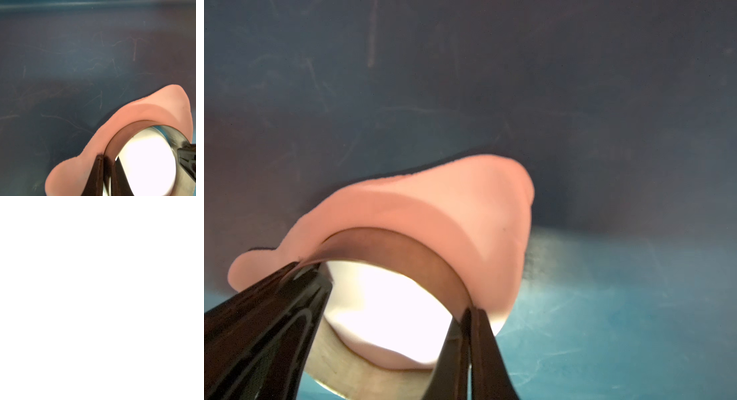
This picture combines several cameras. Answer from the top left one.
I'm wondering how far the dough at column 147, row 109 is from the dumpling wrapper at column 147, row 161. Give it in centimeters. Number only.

4.7

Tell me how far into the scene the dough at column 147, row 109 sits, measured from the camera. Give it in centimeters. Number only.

10.7

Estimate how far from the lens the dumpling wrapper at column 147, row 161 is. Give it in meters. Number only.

0.103

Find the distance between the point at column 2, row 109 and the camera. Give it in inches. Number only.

3.3

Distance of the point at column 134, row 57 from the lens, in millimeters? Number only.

105

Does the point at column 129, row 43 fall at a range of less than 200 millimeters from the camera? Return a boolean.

true

